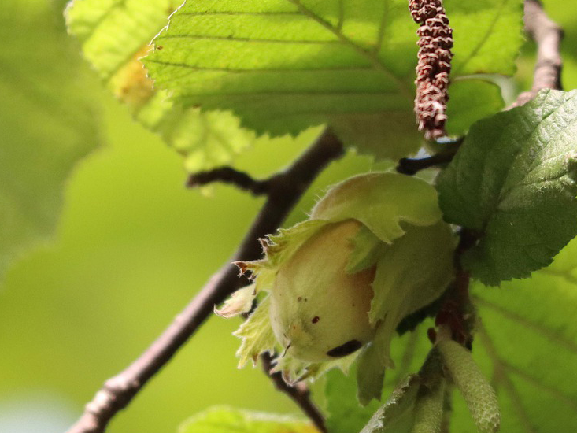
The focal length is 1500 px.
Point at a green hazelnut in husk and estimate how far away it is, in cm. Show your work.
Location: (345, 275)
Endpoints: (242, 364), (436, 197)
Apparent span = √((436 − 242)² + (364 − 197)²) = 256 px
True span ≈ 3.1 cm
Depth = focal length × true span ÷ apparent span = 1500 × 3.1 ÷ 256 = 18.2 cm
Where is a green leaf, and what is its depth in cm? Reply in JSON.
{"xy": [527, 180], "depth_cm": 16.8}
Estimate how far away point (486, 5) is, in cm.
18.8
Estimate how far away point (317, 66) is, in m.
0.20
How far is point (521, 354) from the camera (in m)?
0.22
